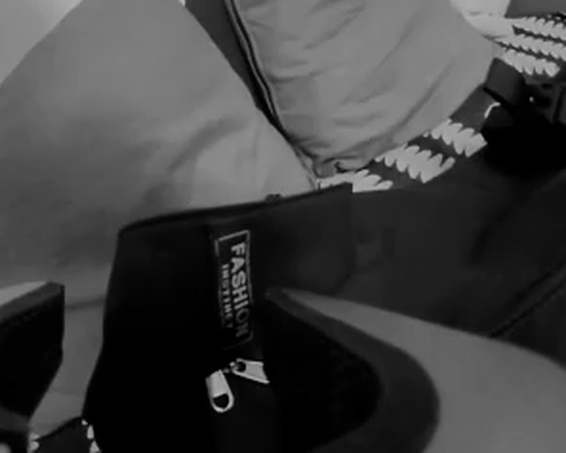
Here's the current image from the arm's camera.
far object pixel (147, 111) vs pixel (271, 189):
pixel (271, 189)
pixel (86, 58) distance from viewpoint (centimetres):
18.5
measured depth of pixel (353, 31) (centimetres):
32.6
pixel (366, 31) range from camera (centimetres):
33.0
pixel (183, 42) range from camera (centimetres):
24.0
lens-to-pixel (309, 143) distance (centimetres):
36.7
